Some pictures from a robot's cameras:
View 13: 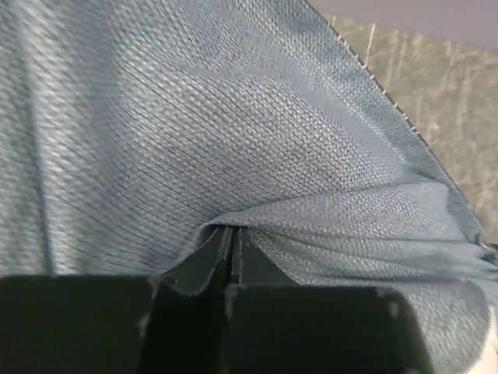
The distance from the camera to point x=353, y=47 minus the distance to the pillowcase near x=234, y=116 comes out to 0.276 metres.
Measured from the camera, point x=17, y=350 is 0.029 metres away.
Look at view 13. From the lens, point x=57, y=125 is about 0.108 metres away.
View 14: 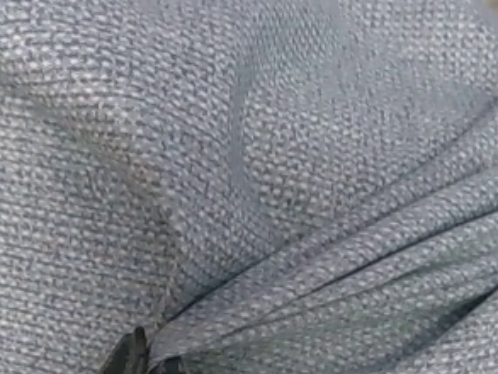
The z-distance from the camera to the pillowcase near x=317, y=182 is 0.182 metres.
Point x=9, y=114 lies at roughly 0.186 metres from the camera.
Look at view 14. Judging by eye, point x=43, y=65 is 0.160 metres from the camera.
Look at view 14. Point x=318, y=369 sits 0.169 metres from the camera.
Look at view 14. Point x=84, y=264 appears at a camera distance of 0.180 metres.
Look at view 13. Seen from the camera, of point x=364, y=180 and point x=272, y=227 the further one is point x=364, y=180.
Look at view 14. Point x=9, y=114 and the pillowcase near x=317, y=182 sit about 0.088 metres from each other.
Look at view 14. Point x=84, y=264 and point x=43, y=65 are 0.054 metres apart.
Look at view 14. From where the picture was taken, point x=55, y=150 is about 0.183 metres away.
